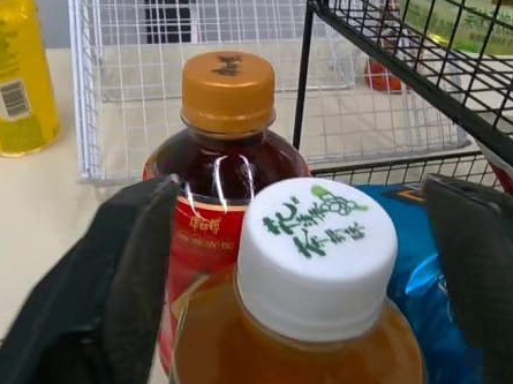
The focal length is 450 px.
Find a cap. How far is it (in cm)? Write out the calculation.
Position in the image: (319, 240)
Opposite edges: (299, 339), (331, 181)
Size in pixels = √((331 − 299)² + (339 − 181)²) = 161 px
True size ≈ 3.1 cm
Distance from the camera = focal length × true size ÷ size in pixels = 450 × 3.1 ÷ 161 = 8.7 cm
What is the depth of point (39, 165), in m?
0.35
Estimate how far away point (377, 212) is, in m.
0.09
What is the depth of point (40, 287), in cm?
6.5
